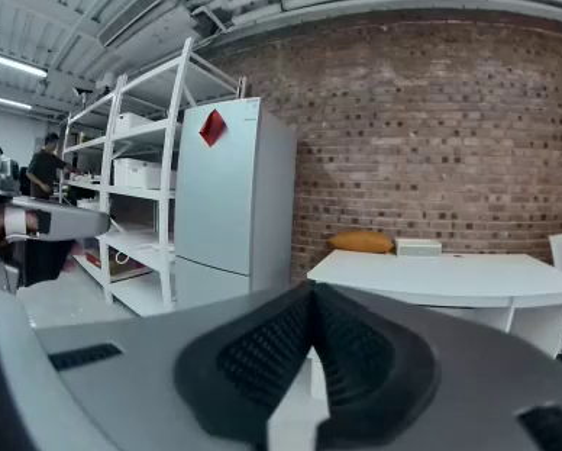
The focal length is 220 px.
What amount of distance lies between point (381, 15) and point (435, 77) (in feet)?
2.326

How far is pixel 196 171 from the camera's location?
1129mm

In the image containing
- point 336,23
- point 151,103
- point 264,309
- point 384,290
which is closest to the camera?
point 264,309

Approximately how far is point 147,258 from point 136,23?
223.9 centimetres

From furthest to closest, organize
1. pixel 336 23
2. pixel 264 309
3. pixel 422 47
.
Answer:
pixel 336 23
pixel 422 47
pixel 264 309

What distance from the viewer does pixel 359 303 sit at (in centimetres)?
9.2

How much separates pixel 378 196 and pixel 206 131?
3.588 feet

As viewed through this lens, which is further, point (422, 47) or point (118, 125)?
point (118, 125)

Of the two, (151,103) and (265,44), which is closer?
(265,44)

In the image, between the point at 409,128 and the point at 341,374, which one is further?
the point at 409,128

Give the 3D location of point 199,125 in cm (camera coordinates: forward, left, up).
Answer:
(109.6, 46.2, 52.2)

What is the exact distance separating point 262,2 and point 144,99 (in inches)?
55.39

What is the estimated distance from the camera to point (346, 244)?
127.2 centimetres

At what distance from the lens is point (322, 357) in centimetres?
11.1

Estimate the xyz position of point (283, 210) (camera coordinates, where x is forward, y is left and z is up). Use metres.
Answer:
(1.365, -0.012, 0.088)

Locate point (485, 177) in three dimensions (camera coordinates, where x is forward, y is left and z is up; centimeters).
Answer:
(98.3, -126.0, 23.6)

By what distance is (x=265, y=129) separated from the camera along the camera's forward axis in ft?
3.377

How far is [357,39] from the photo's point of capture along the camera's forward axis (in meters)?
1.201

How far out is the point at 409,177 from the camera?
120.4 cm

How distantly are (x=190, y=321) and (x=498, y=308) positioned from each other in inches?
46.86

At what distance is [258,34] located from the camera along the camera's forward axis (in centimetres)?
156.8

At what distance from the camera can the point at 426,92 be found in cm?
106.0

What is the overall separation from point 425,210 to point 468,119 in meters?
0.677
